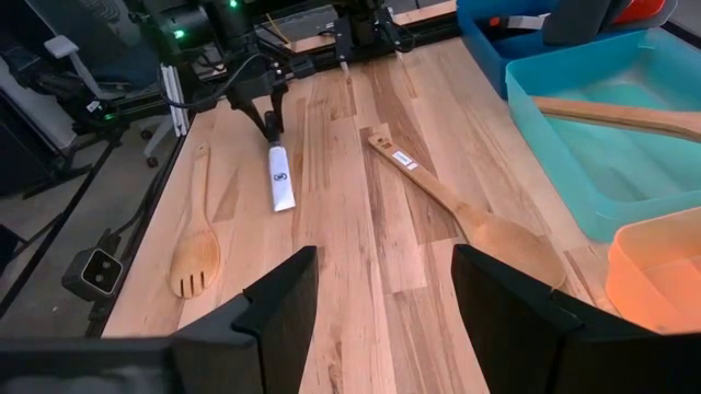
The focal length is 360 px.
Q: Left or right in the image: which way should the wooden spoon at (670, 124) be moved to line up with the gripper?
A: left
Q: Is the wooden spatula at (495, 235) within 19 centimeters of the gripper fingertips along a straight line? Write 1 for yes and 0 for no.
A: 0
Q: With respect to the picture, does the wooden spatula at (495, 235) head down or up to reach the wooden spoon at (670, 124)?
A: up
